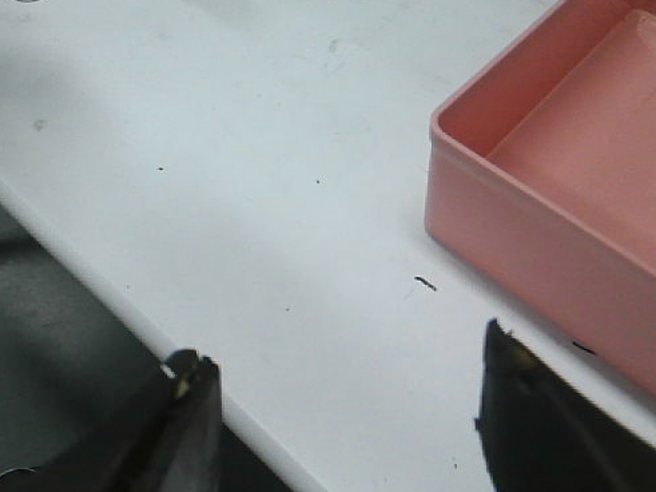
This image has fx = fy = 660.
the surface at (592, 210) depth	43 cm
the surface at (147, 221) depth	42 cm
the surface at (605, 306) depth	34 cm
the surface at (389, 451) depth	35 cm
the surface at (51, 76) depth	48 cm
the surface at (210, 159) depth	45 cm
